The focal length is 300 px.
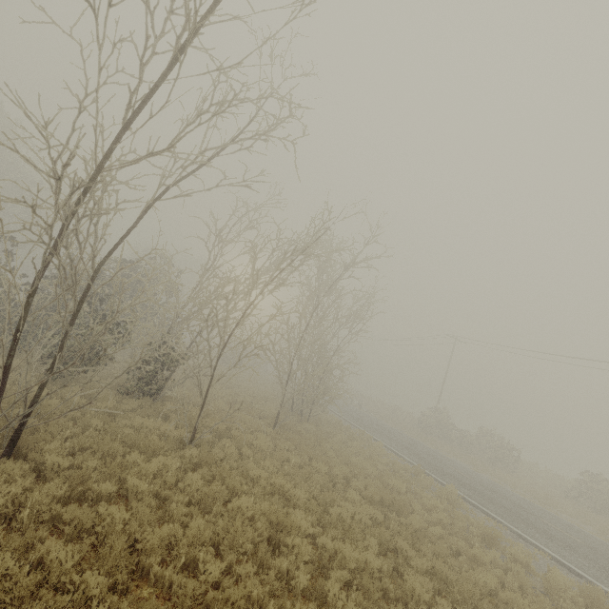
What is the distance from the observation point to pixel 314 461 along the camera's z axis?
41.8ft

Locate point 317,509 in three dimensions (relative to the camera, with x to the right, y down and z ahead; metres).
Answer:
(0.36, 5.80, 8.62)

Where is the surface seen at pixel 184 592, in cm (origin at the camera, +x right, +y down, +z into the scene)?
(-185, 443, 468)

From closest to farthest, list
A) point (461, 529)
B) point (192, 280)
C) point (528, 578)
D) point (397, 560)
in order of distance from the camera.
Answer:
point (397, 560) < point (528, 578) < point (461, 529) < point (192, 280)

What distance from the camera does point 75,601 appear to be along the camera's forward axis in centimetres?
426

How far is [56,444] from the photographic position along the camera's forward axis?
7363mm

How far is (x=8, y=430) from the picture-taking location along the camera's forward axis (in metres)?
6.94

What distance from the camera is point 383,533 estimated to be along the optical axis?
7.95 metres

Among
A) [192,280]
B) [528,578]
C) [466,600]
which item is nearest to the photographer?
[466,600]

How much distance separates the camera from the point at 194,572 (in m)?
5.48

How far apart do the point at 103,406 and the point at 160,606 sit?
7792mm

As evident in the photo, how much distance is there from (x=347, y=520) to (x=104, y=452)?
6712mm

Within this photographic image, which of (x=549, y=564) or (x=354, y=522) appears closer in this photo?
(x=354, y=522)

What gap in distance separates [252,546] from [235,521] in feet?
2.49

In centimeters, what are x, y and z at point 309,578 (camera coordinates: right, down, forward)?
(10, 530, 590)

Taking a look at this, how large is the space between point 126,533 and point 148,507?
0.56 m

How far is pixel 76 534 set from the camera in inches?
208

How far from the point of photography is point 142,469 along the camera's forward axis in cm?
736

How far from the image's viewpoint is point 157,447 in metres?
8.90

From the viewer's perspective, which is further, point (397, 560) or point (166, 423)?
point (166, 423)

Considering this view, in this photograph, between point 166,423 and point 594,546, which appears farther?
point 594,546

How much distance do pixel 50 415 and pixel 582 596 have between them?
15525mm
